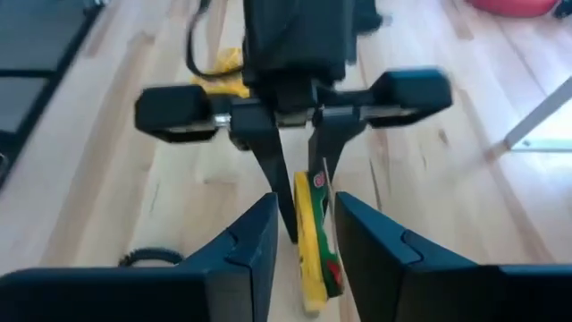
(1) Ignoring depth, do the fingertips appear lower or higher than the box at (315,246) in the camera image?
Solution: higher
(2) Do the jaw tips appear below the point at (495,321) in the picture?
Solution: no
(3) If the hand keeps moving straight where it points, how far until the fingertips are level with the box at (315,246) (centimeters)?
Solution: 3.9 cm
